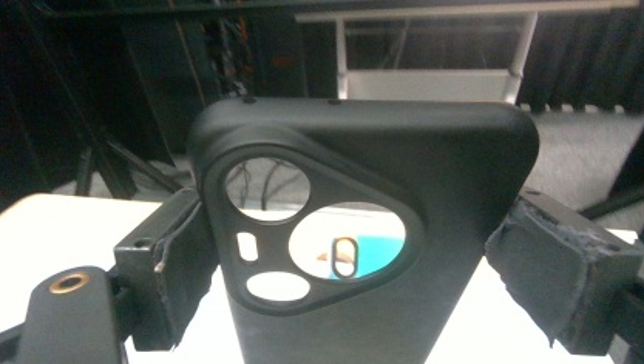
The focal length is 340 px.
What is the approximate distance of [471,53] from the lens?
64.57 inches

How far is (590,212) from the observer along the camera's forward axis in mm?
1104

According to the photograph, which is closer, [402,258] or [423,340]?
[402,258]

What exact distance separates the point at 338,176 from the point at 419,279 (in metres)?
0.04

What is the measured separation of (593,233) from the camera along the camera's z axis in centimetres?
6.7

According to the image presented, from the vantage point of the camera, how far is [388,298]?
0.298ft

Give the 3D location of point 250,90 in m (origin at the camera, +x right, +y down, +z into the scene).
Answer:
(-0.410, -0.532, 1.935)

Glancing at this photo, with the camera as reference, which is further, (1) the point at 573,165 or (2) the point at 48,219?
(1) the point at 573,165

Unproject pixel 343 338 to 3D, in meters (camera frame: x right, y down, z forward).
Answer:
(0.006, 0.046, 0.099)

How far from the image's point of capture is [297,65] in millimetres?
1583

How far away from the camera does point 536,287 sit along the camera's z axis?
76 mm

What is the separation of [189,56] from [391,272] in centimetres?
137.9

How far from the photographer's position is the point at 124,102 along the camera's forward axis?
1.35 m

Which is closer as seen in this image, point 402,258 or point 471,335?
point 402,258

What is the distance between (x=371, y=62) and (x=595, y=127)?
1246mm

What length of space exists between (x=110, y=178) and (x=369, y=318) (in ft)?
5.44

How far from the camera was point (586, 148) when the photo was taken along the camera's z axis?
163.5 cm

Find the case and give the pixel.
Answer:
[363,229]
